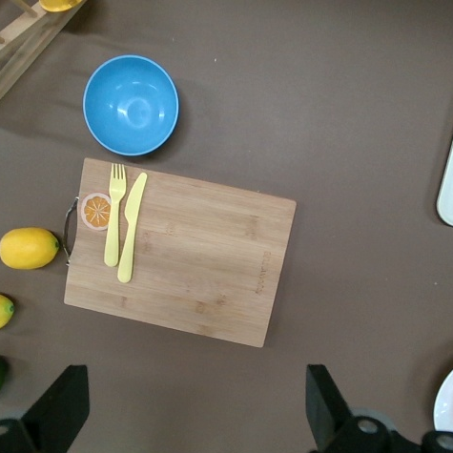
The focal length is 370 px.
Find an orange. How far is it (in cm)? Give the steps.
Location: (96, 204)
Edge pixels: (95, 193), (95, 229)
Span in pixels = 229 - 193 = 36 px
True span ~ 5.6 cm
Depth = focal length * true span / span in pixels = 370 * 5.6 / 36 = 57.6 cm
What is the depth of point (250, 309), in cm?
57.9
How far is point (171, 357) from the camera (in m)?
0.607
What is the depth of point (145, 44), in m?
0.546
